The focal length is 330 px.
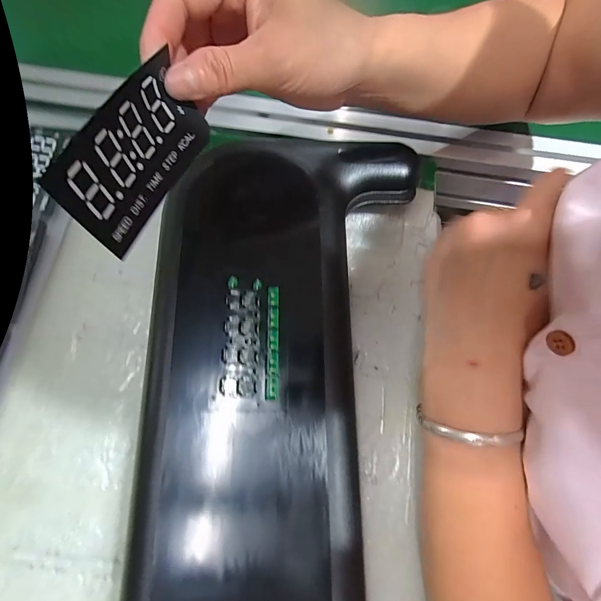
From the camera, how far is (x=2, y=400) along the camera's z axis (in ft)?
0.825

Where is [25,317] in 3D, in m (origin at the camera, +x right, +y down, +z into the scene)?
(-0.218, 0.014, 0.266)

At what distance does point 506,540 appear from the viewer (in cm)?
16.8

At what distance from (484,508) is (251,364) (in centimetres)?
14.9

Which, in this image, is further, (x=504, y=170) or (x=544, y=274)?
(x=504, y=170)

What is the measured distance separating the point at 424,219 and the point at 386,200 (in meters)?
0.052

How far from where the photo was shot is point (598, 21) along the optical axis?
0.221 m

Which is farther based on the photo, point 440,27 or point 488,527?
point 440,27

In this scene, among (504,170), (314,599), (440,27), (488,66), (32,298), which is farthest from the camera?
(314,599)

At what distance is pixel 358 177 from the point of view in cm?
27.2

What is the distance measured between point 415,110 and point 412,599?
34.4 centimetres

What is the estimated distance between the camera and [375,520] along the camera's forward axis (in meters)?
0.238

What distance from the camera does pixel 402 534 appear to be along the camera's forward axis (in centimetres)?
23.5

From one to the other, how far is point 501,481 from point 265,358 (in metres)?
0.145

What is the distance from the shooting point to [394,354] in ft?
0.879

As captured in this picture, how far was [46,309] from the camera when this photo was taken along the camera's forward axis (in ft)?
0.880

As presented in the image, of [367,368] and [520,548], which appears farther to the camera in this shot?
[367,368]

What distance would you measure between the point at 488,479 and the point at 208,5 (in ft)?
0.889

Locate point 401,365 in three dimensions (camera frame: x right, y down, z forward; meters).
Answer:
(0.081, 0.052, 0.267)

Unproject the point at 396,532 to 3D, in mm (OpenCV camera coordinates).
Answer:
(67, 163, 236)

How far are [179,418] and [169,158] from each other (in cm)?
14.9

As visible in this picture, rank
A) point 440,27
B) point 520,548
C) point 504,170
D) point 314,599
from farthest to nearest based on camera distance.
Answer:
point 314,599, point 504,170, point 440,27, point 520,548

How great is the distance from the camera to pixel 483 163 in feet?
1.090
